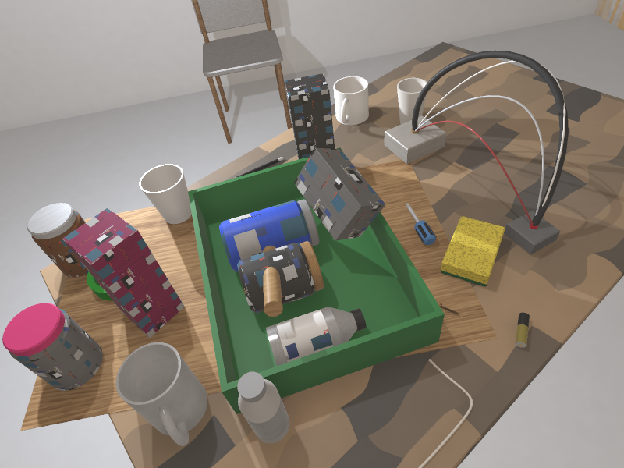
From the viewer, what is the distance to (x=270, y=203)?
85.0cm

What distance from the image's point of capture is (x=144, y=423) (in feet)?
1.920

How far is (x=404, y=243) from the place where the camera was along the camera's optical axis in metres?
0.744

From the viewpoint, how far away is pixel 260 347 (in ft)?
2.093

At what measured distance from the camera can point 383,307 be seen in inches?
25.96

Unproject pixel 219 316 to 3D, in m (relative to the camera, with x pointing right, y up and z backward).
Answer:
(-0.139, -0.123, -0.640)

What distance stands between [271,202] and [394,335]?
39.9 cm

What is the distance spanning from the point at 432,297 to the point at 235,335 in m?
0.300

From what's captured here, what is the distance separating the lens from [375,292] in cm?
67.9

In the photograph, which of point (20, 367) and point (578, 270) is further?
point (20, 367)

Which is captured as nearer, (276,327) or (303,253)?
(276,327)

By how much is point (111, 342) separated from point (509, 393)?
58.8 cm

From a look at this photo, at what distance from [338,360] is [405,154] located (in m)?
0.479

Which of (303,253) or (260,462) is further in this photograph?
(303,253)

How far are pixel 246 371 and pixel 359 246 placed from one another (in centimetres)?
28.5

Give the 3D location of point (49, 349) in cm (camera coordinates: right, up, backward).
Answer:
(-34.4, -15.2, -55.9)

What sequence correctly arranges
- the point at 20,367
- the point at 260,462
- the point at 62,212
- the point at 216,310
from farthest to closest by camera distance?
the point at 20,367 → the point at 62,212 → the point at 216,310 → the point at 260,462

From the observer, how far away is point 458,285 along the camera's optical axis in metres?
0.675

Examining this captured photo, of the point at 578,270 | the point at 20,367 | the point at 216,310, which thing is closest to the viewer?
the point at 216,310

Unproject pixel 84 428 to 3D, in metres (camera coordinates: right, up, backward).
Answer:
(-0.812, -0.695, -1.526)

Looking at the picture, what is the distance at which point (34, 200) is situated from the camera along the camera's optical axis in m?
2.459

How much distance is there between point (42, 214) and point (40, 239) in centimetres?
4.8

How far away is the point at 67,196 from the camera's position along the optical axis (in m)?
2.452
